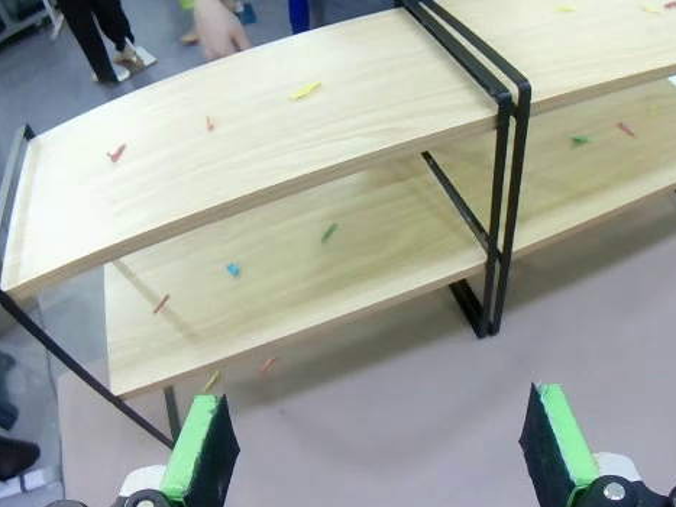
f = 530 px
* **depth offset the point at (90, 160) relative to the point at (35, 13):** -3133 millimetres.
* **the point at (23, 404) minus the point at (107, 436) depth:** 991 millimetres.
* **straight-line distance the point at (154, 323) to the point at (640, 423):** 552 millimetres.
